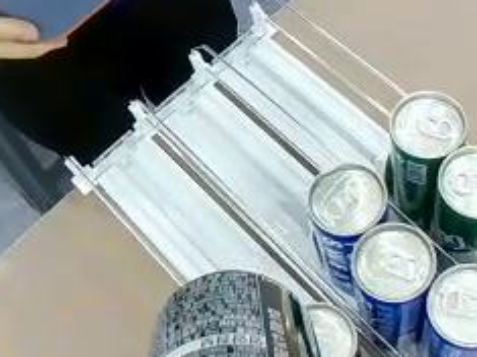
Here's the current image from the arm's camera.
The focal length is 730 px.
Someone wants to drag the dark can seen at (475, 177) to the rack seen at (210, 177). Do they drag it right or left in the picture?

left

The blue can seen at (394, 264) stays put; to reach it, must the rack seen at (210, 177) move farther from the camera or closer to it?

closer

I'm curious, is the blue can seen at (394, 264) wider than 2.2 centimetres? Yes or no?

yes

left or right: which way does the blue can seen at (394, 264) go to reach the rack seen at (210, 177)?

left

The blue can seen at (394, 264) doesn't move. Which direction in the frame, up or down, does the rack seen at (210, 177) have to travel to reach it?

down

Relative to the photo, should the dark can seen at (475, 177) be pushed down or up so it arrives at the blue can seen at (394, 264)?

down

